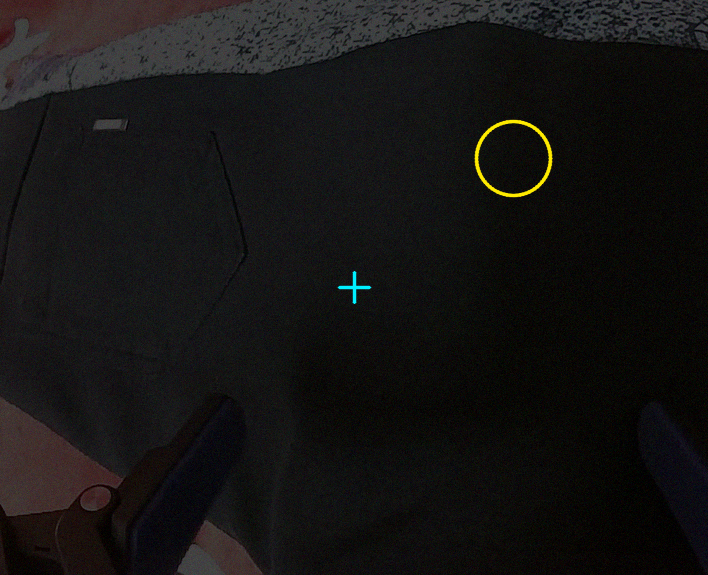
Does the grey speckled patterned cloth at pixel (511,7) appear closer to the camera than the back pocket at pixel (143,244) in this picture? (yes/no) Yes.
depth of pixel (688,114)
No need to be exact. ~11 centimetres.
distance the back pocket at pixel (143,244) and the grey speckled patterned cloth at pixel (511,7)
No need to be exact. ~16 centimetres.
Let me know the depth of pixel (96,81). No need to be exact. ~19 centimetres.
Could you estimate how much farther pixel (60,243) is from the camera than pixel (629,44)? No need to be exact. ~7 centimetres.
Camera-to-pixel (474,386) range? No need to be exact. ~12 centimetres.
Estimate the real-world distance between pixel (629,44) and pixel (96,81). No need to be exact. ~23 centimetres.
